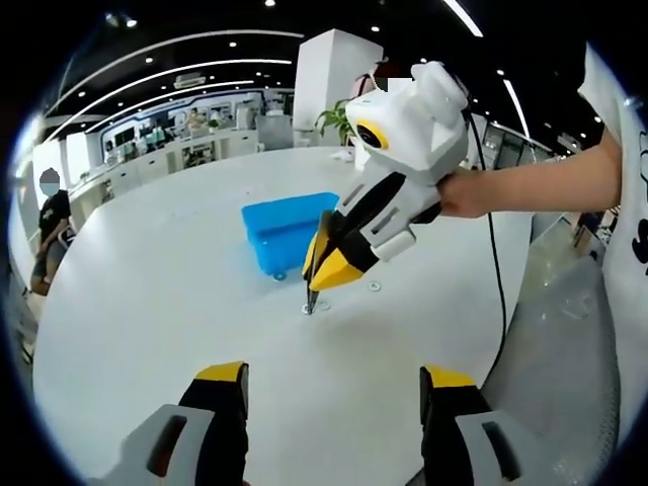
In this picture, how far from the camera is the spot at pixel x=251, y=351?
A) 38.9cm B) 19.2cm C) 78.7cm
B
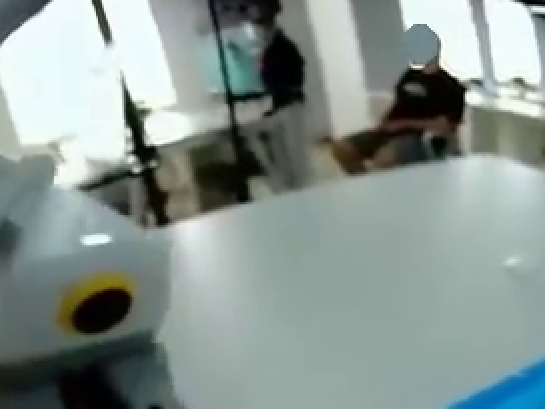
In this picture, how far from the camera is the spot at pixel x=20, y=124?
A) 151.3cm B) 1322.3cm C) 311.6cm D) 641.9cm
C
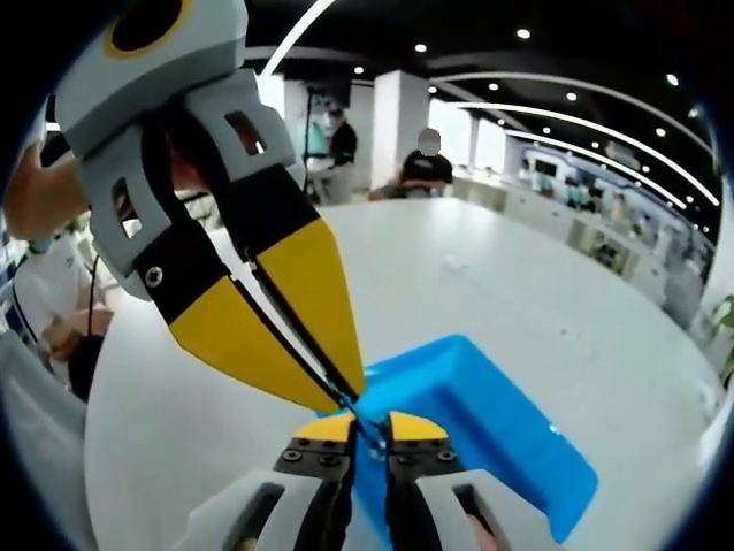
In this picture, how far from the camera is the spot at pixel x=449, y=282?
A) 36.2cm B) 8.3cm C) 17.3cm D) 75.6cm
A
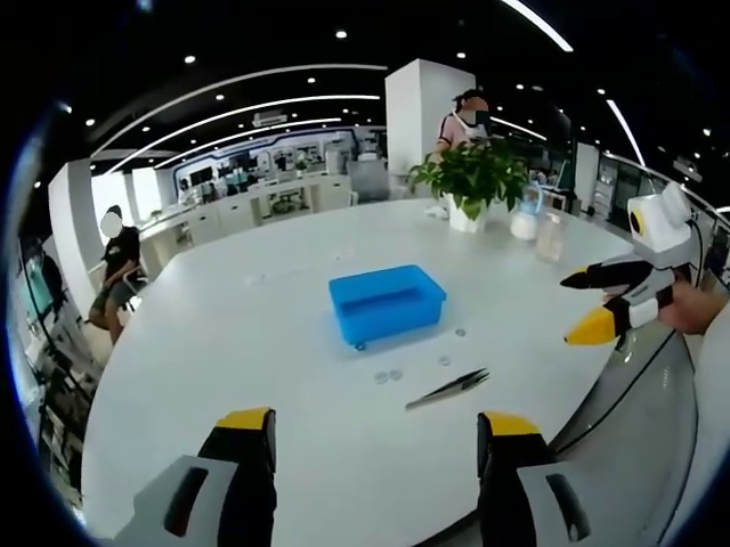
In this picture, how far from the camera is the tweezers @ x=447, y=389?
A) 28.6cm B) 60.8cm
A
